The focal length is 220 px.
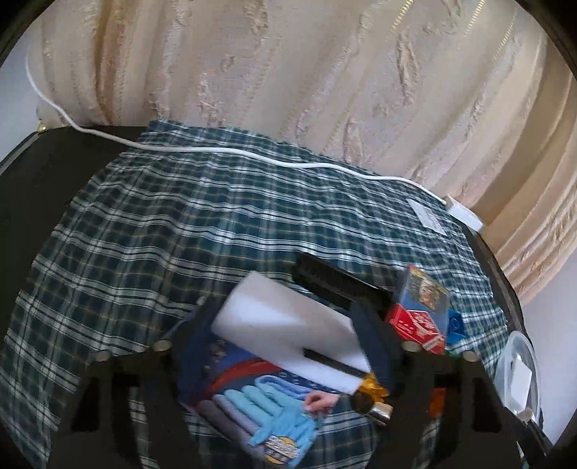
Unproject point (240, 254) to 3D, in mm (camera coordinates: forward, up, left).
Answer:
(185, -17, 41)

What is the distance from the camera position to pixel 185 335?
74mm

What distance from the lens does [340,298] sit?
17.7cm

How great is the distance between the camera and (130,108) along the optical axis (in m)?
0.27

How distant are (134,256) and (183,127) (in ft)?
0.85

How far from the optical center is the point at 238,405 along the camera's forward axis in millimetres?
85

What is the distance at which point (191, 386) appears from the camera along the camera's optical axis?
6.1 cm

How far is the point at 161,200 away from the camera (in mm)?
197

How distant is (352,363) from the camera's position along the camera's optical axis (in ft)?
0.35

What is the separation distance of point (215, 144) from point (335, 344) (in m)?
0.30

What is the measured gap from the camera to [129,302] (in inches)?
4.71

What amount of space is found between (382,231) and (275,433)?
258 millimetres

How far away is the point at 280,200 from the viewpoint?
25.1 centimetres

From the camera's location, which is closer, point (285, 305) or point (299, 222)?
point (285, 305)

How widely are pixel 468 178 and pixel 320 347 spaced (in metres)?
0.55

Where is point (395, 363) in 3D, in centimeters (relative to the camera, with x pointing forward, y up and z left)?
(6.3, -4.5, -3.8)

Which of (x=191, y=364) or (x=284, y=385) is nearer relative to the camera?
(x=191, y=364)

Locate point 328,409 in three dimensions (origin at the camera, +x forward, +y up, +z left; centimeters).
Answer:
(9.6, -9.8, -2.3)

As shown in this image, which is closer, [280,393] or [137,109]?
[280,393]

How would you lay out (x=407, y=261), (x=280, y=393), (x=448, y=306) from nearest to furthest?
(x=280, y=393) < (x=448, y=306) < (x=407, y=261)

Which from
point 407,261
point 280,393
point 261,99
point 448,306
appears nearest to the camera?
point 280,393

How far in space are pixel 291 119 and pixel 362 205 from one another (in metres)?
0.17
